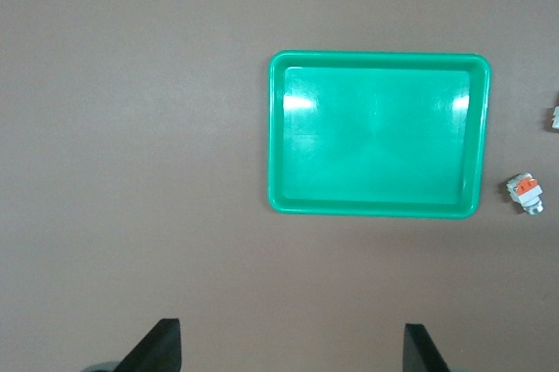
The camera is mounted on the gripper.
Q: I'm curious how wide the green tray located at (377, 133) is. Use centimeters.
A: 33.4 centimeters.
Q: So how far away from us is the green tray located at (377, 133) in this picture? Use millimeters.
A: 613 millimeters.
